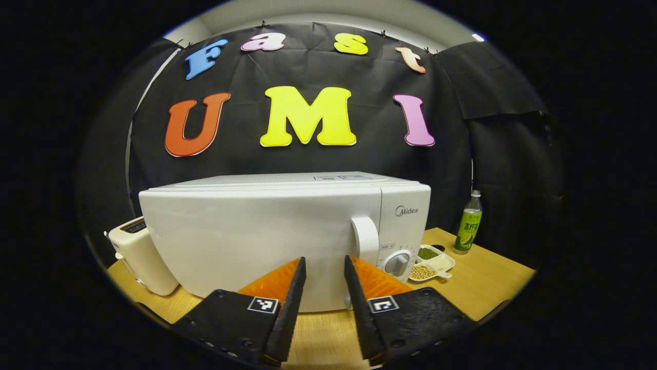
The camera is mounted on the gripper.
- What is the depth value of the spot at (263, 195)?
- About 14.8 centimetres.
- distance from camera to the spot at (199, 206)?
- About 13.7 centimetres.
- How far does the camera sit from the spot at (371, 165)?
- About 57.5 centimetres.
- So how far away from us is the spot at (394, 96) in this picture?
- About 56.8 centimetres.
- Between the spot at (263, 195) and the spot at (394, 96), what's the distance?
- About 71.5 centimetres.
- I need to know which of the spot at (203, 232) and the spot at (466, 209) is farther from the camera.
- The spot at (466, 209).
- For the log: distance between the spot at (371, 165) and the spot at (394, 235)?
- About 44.2 centimetres.
- Would you say the spot at (394, 235) lies more than 6.9 centimetres from where the camera is? Answer yes or no.
- Yes.
